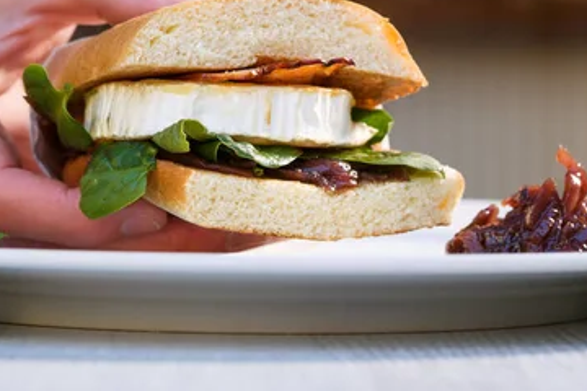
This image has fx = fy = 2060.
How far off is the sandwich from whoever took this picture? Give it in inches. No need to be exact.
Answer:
21
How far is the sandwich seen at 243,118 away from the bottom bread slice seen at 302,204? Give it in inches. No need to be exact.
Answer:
1
